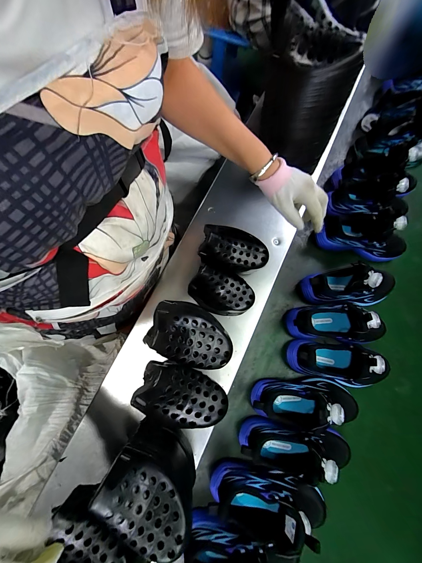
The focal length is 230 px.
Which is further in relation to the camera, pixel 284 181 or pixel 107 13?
pixel 284 181

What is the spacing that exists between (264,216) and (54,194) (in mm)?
517

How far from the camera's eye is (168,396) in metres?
0.32

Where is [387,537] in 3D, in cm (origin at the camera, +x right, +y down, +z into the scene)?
(35.1, 51.0, 46.4)

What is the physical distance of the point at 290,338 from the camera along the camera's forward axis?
0.53 metres

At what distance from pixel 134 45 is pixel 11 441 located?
2.531 feet

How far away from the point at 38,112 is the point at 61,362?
0.72 m

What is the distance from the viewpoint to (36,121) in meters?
0.13

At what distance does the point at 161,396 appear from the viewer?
12.46 inches

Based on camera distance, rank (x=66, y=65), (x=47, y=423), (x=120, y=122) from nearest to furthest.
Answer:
(x=66, y=65), (x=120, y=122), (x=47, y=423)

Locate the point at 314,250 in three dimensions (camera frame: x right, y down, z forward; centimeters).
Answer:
(25.9, -7.7, 58.8)

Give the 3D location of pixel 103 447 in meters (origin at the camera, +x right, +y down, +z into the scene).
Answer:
(-0.203, 0.312, 0.441)

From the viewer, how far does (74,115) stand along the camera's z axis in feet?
0.49

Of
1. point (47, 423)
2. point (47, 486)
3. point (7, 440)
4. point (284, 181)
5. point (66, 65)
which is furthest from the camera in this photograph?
point (47, 423)

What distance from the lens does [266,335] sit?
525 millimetres

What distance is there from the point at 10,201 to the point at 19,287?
0.16 metres

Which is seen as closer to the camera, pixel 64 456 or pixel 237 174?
pixel 64 456

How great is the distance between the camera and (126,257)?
30.5 centimetres

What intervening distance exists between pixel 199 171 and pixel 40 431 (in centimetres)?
82.5

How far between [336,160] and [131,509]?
851mm

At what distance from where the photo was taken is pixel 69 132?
5.96 inches

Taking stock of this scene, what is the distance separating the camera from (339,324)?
525 mm

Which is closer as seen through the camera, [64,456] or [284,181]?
[284,181]
